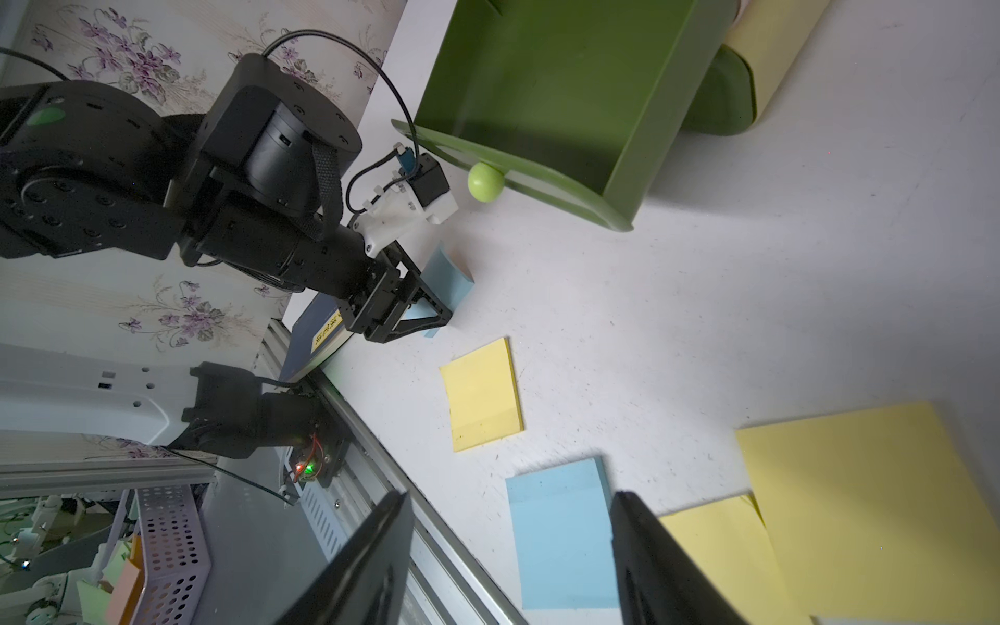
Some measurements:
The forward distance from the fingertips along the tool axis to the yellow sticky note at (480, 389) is 19 centimeters.
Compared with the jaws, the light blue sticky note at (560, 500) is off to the right.
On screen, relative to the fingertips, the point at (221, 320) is higher.
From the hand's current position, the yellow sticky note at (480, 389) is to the left.
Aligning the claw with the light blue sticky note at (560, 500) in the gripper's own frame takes 4 centimeters to the right and 13 centimeters down.
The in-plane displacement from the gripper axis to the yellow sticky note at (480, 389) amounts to 2 centimeters to the left and 11 centimeters down.
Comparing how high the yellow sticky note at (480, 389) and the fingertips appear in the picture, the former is higher.
